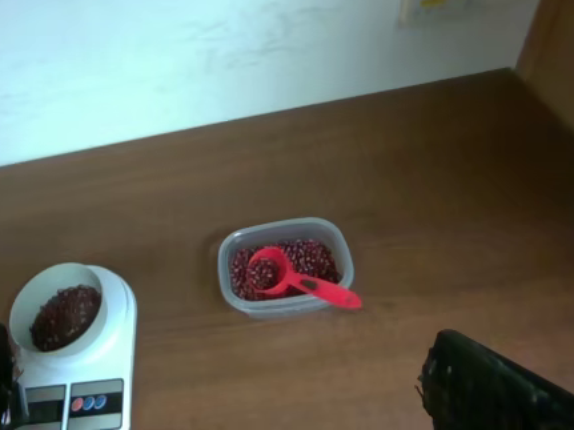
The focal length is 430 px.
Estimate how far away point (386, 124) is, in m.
0.771
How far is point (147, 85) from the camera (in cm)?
76.5
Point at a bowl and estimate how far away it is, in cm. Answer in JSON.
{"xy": [65, 276], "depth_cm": 58.0}
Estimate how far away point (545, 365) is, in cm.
48.3
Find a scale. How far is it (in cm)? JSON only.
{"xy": [75, 381], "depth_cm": 53.0}
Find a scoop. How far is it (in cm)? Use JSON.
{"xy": [326, 290], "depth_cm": 48.9}
